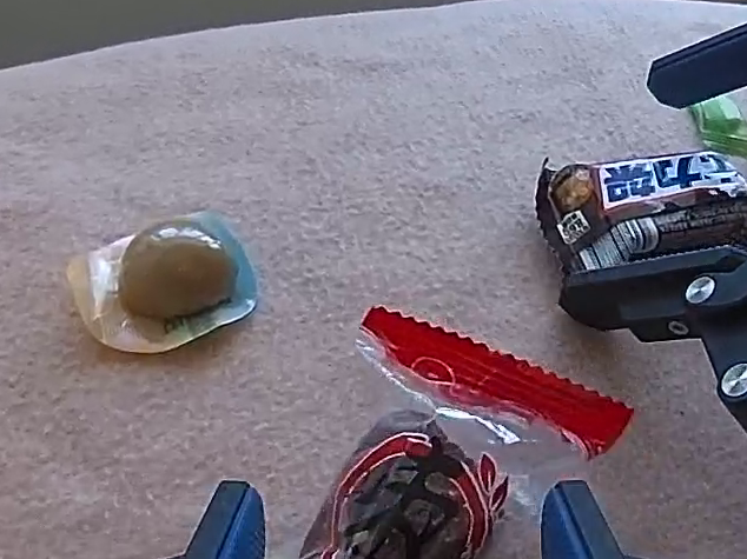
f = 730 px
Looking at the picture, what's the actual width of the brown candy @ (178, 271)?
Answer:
About 2.8 centimeters across.
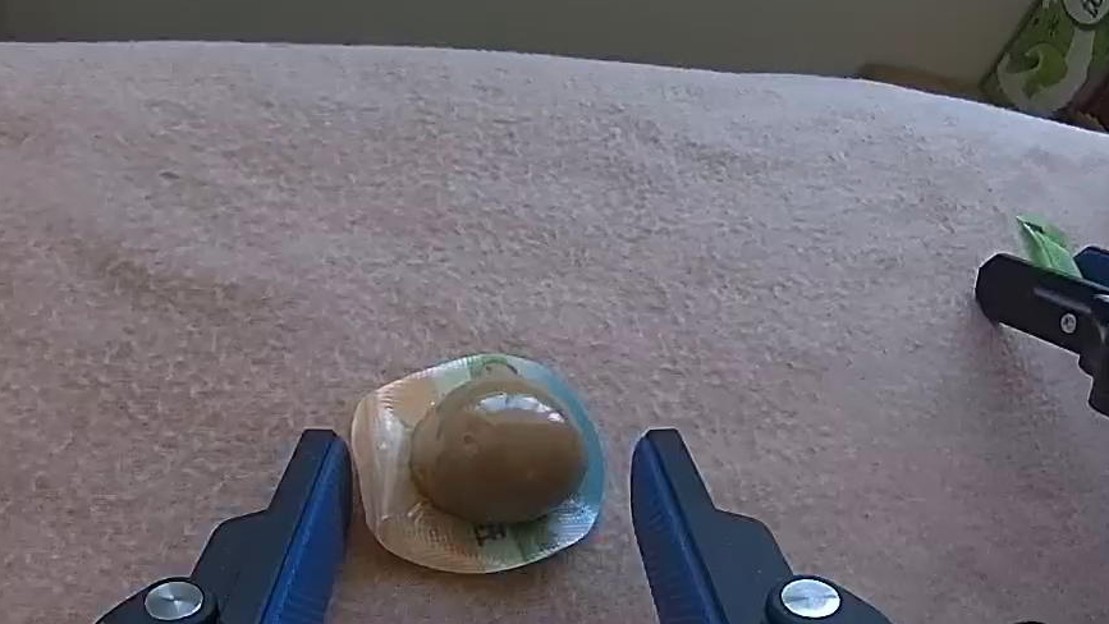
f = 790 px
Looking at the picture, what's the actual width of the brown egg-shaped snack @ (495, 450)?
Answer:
About 2.6 centimeters across.
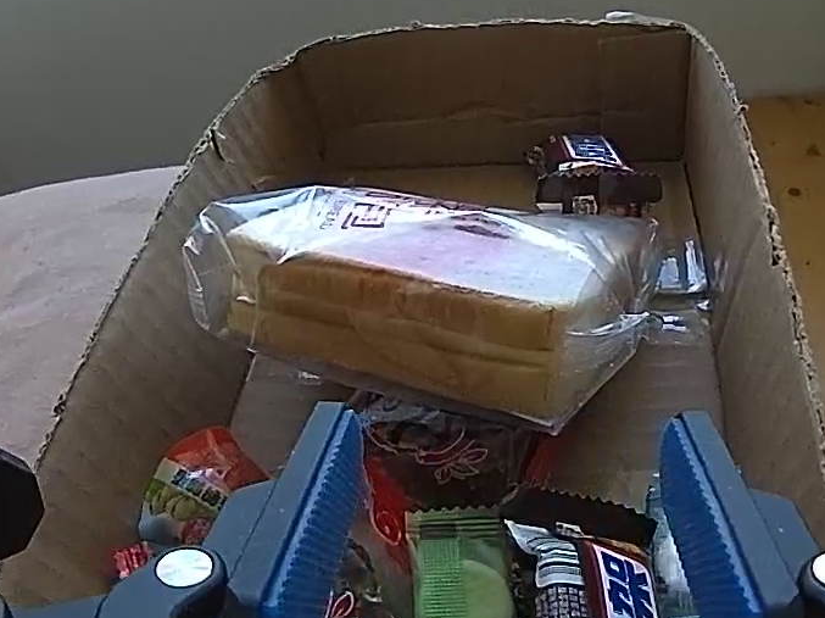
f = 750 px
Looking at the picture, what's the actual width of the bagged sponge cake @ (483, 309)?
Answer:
About 4.8 centimeters across.
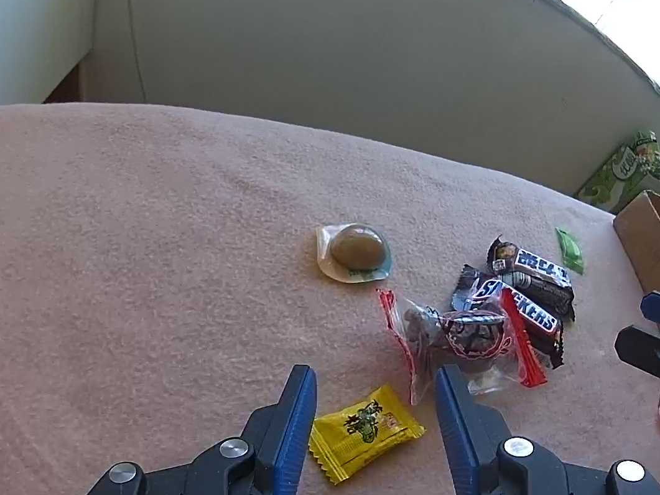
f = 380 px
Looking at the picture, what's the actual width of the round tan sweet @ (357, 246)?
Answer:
About 2.8 centimeters across.
